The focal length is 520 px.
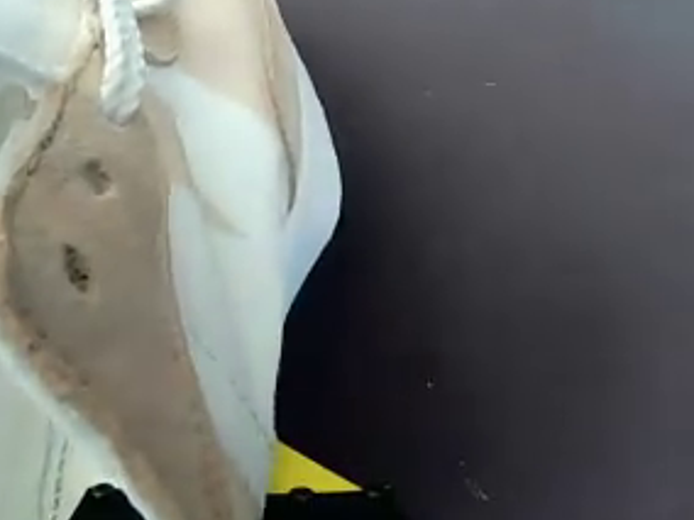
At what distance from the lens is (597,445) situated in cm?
16.5

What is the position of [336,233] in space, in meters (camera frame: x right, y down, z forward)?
(-0.004, -0.010, 0.195)

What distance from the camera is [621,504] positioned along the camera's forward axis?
0.518 ft

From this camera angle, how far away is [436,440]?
6.80 inches

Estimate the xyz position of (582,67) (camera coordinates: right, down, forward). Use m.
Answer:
(0.107, -0.082, 0.199)

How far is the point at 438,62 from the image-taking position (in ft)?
0.677

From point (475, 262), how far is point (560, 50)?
10.6 cm

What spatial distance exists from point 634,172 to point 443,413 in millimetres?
122

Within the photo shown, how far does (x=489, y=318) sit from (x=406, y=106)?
0.090 meters

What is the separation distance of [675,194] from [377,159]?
128 millimetres

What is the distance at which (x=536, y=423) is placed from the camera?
0.557 feet

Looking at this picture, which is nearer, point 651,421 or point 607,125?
point 651,421

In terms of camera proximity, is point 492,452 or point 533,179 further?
point 533,179

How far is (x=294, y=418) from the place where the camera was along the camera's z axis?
18.0 centimetres

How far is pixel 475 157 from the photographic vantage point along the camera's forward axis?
0.195 meters

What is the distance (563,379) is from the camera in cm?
17.2

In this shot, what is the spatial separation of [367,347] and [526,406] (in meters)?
0.062

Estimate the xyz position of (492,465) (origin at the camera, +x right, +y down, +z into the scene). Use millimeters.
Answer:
(54, 72, 168)

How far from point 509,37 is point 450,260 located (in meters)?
0.105

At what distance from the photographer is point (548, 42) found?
0.666ft
